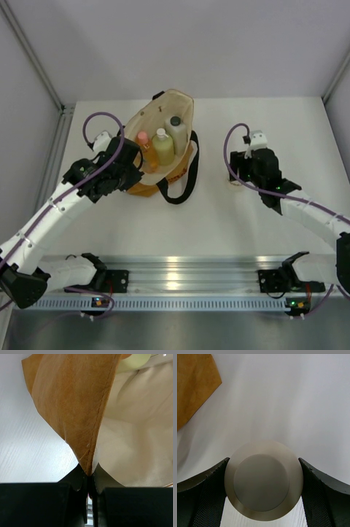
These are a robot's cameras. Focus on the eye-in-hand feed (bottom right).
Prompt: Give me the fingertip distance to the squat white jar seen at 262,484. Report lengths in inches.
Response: 1.9 inches

